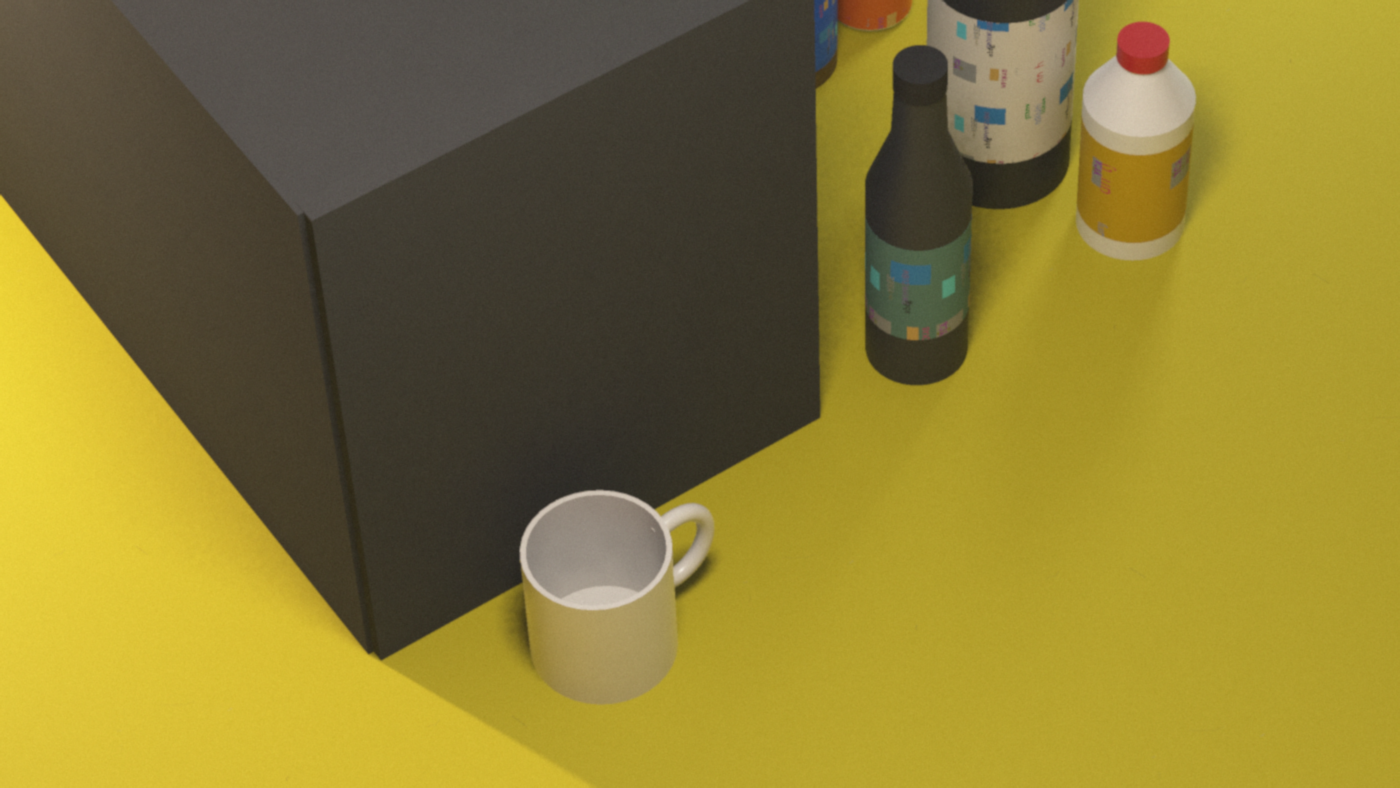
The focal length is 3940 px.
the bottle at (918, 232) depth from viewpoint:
2.2 m
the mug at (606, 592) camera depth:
2.2 m
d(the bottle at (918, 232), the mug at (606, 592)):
0.3 m
